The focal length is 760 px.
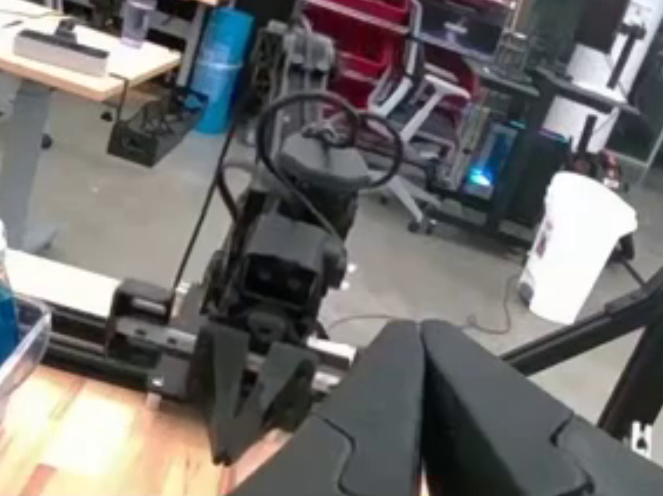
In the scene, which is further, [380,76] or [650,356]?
[380,76]

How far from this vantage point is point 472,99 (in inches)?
155.70

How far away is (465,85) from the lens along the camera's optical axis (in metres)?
4.002

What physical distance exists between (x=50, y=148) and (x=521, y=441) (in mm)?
3636

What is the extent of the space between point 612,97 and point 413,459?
3871 mm

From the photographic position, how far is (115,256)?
2.757m

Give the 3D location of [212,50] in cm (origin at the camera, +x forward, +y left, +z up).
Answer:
(379.9, 59.7, 99.4)

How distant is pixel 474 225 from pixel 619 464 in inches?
162.08

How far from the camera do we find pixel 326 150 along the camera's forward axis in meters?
0.502

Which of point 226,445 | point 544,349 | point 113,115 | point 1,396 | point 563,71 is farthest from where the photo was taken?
point 563,71

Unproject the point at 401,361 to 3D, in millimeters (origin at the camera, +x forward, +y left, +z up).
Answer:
(90, -8, -13)

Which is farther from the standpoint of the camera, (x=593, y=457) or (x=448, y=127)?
(x=448, y=127)

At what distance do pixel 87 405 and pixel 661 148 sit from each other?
16.485ft

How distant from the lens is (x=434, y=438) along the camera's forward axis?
0.297 feet

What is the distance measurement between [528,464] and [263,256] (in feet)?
1.234

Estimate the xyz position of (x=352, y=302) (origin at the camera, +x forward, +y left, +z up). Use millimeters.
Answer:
(2991, -85, -215)

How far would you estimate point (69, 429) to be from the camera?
1.989ft

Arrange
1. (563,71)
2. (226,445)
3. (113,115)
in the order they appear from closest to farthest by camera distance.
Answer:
(226,445) → (113,115) → (563,71)

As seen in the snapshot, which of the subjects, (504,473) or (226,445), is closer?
(504,473)

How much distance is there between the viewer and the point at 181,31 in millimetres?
3667

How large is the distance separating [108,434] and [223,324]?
22.3 cm

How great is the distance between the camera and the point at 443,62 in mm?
4036

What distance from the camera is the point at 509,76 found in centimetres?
392.9
